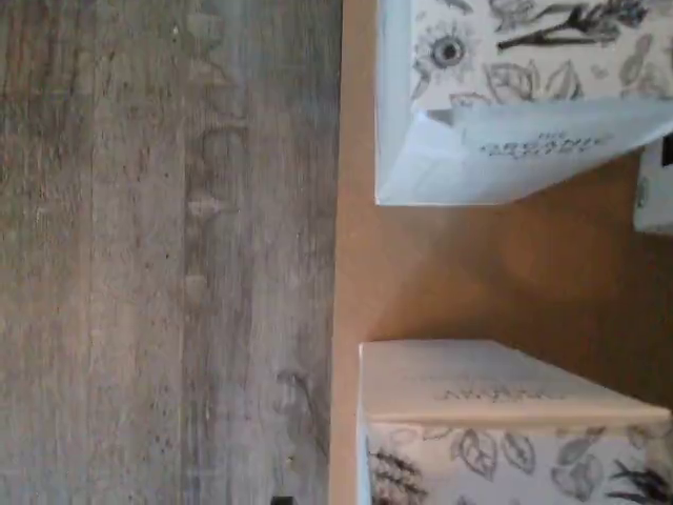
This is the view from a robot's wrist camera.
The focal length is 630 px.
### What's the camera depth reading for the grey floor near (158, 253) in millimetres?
Approximately 383 mm.

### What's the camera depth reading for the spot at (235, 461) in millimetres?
Approximately 383 mm.

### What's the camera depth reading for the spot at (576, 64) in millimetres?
Approximately 127 mm.

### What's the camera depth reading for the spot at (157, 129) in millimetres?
Approximately 384 mm.

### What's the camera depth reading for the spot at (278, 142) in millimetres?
Approximately 385 mm.

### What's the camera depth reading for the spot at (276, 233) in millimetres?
Approximately 385 mm.

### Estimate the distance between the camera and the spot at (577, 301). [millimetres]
Approximately 313 mm.

